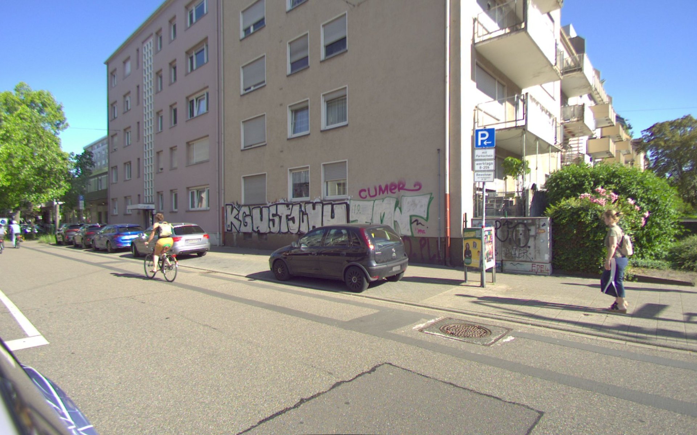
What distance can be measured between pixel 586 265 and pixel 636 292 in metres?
3.18

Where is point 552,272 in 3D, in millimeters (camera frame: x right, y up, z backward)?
(5120, -1341, -8845)

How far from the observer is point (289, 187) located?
1595 cm

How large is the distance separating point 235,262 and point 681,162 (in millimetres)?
68696

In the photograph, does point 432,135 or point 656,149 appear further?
point 656,149

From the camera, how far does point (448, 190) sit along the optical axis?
1084cm

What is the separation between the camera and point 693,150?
4723 cm

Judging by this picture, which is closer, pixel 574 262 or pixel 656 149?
pixel 574 262

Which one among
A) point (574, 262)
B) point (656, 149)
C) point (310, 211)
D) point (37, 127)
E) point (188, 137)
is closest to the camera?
point (574, 262)

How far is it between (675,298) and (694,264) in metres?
2.95

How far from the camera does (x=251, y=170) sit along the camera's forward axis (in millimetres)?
17818

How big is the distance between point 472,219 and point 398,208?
94.5 inches

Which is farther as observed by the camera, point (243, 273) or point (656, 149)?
point (656, 149)

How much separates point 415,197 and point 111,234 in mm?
15975

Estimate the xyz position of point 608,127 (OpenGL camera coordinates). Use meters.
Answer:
(26.03, 8.51, -35.51)

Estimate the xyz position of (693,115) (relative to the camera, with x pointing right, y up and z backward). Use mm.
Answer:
(49630, 13875, -51337)

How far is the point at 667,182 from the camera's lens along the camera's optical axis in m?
9.32

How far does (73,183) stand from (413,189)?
32.8 meters

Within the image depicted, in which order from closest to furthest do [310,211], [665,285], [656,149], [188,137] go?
1. [665,285]
2. [310,211]
3. [188,137]
4. [656,149]

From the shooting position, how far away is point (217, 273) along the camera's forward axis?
11097mm

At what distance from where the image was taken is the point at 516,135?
11.4m

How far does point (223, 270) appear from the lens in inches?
456

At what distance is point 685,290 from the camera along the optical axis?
6.96 meters
